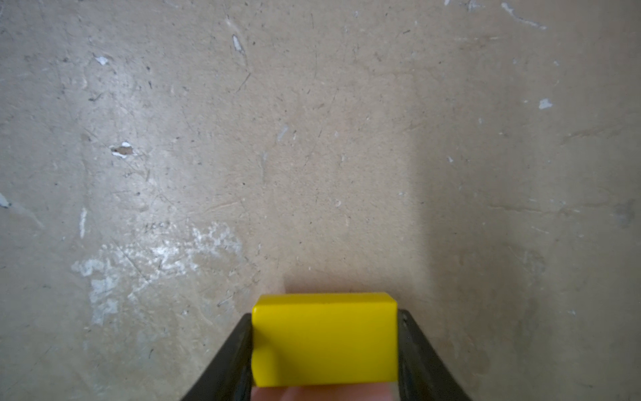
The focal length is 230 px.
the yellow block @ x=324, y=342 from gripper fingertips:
0.8 centimeters
